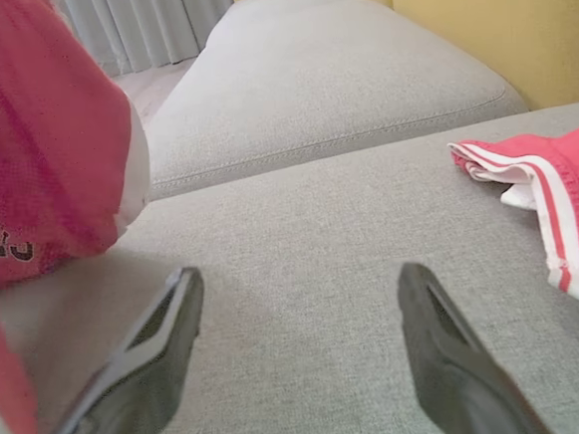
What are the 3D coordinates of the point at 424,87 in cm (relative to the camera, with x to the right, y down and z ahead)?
(17.1, -16.5, 63.0)

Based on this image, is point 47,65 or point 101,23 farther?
point 101,23

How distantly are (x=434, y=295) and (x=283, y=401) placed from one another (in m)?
0.13

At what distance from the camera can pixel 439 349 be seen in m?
0.08

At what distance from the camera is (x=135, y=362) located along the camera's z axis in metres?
0.08

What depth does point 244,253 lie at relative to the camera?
0.31 meters

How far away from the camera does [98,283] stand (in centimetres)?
31.9

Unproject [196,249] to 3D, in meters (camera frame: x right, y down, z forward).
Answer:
(-0.062, 0.022, 0.327)

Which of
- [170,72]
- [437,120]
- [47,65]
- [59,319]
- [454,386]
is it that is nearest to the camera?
[454,386]

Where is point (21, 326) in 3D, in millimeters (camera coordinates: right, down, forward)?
(-164, 68, 296)

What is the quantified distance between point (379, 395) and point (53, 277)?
0.819 feet

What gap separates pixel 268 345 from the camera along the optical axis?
9.16 inches

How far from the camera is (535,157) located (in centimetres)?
26.0

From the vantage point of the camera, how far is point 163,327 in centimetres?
8.8

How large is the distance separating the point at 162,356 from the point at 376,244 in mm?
215

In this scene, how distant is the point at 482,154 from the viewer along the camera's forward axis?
310 mm

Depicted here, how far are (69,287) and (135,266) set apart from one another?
0.04m

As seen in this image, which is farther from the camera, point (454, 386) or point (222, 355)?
point (222, 355)

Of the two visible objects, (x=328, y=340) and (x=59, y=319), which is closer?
(x=328, y=340)

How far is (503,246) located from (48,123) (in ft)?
0.81

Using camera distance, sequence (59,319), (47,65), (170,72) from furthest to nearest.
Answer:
(170,72), (59,319), (47,65)

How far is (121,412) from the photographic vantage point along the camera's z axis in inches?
2.80

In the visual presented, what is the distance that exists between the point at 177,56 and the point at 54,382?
383.1cm
